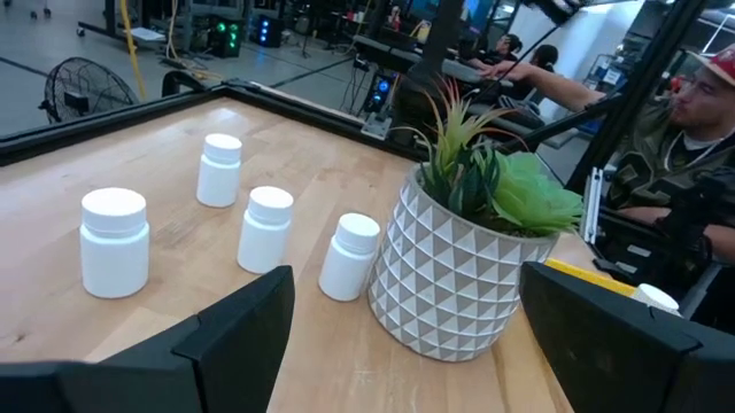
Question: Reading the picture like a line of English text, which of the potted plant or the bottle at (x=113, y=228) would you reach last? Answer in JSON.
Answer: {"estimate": "the potted plant"}

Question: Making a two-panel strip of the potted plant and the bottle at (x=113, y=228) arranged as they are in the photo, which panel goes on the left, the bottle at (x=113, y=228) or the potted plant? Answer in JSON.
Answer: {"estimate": "the bottle"}

